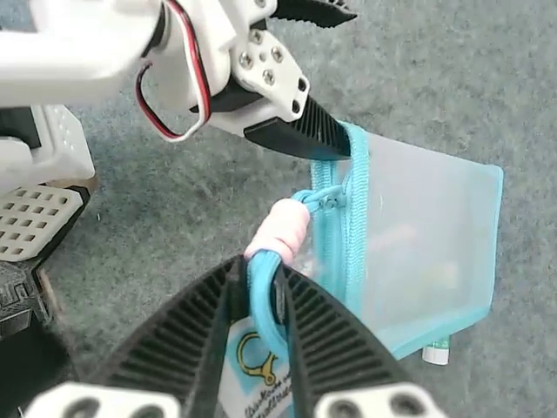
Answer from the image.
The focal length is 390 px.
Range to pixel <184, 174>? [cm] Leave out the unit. 29.6
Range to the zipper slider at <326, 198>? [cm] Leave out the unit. 18.2
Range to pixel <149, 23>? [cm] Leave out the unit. 11.9
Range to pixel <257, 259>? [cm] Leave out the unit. 13.0
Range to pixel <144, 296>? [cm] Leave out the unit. 28.5
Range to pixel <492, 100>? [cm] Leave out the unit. 35.8
